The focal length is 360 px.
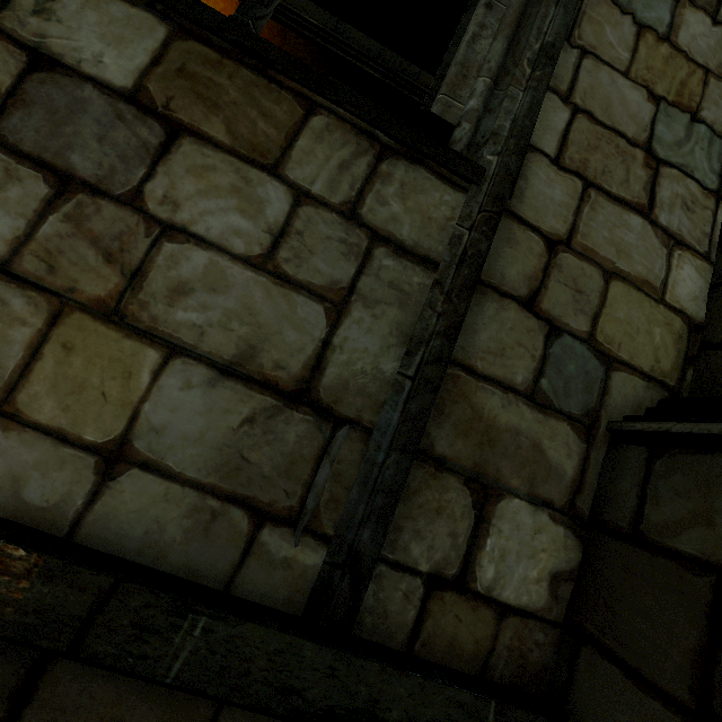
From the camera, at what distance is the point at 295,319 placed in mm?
1236

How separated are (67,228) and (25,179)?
185 millimetres

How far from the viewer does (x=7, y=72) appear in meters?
1.14

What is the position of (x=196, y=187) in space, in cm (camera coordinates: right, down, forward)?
(-56, -59, 123)

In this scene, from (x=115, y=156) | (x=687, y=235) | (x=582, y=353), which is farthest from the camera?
(x=687, y=235)

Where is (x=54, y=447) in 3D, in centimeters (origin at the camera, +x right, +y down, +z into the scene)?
(-88, 25, 103)

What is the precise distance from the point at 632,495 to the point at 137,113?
7.09 ft

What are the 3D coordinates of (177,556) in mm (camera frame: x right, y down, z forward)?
(-540, 576, 1062)

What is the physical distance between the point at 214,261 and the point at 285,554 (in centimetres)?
98

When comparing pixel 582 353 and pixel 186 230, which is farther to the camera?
pixel 582 353

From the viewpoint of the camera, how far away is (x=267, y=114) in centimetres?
132

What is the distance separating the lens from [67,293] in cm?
109

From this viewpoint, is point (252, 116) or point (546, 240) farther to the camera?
point (546, 240)

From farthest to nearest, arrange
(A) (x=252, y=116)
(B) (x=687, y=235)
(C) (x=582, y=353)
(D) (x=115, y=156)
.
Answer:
(B) (x=687, y=235), (C) (x=582, y=353), (A) (x=252, y=116), (D) (x=115, y=156)

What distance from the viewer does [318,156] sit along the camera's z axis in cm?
134

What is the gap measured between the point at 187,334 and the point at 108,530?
61 centimetres

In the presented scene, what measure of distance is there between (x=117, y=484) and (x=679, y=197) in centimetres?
262

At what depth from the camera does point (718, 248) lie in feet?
5.74

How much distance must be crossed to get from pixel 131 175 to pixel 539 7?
201cm

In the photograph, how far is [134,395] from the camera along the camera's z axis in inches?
43.0

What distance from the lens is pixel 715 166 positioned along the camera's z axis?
1.85m

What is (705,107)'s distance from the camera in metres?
1.88

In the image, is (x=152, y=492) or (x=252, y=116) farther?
(x=252, y=116)
